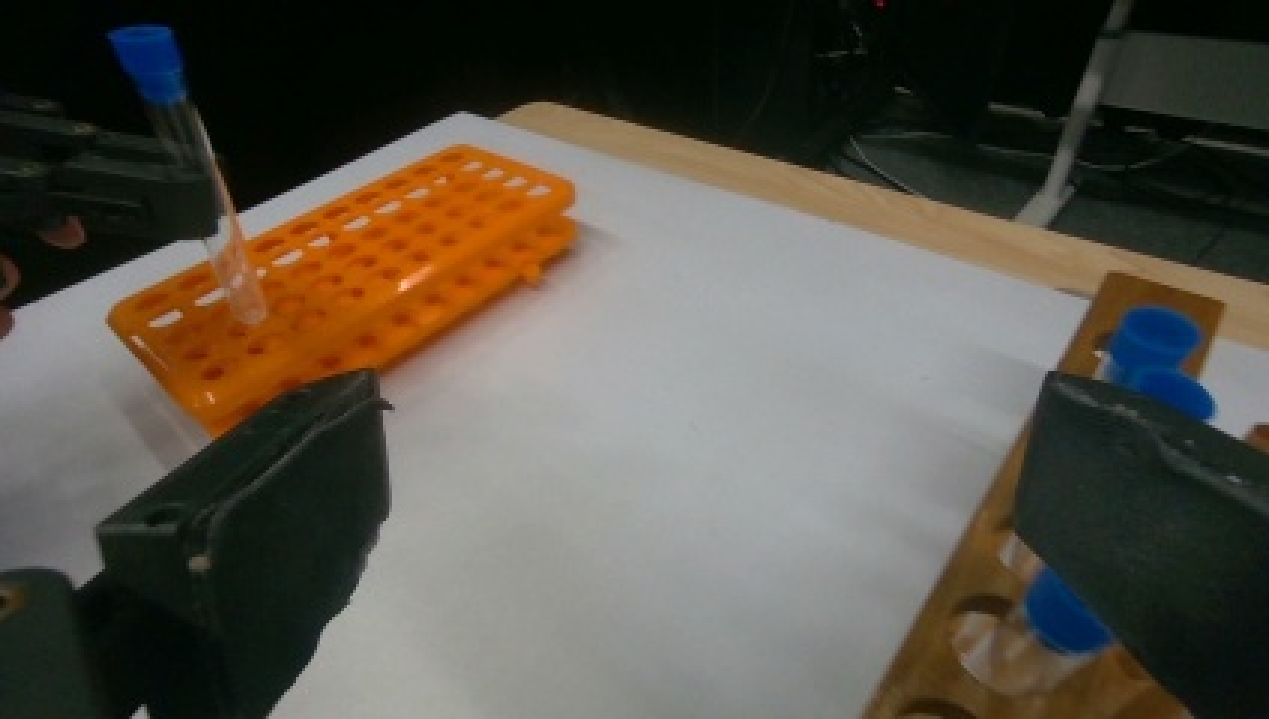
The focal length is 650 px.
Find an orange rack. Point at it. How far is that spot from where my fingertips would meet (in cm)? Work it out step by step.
Where the fingertips would meet: pixel (684, 396), depth ≈ 11.2 cm
Orange rack: pixel (384, 262), depth ≈ 35.7 cm
Ahead = object depth − fingertip depth = 35.7 − 11.2 = 24.5 cm
Right of the fingertips ≈ -14.5 cm
Down from the fingertips ≈ -6.0 cm
Distance = √(ahead² + right² + down²) = √(24.5² + (-14.5)² + (-6.0)²) = 29.1 cm
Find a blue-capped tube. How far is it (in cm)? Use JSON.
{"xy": [142, 43], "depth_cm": 19.5}
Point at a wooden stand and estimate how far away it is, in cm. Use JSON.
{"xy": [926, 687], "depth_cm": 13.8}
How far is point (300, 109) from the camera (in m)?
0.950
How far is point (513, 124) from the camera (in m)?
0.662
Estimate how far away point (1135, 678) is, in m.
0.138
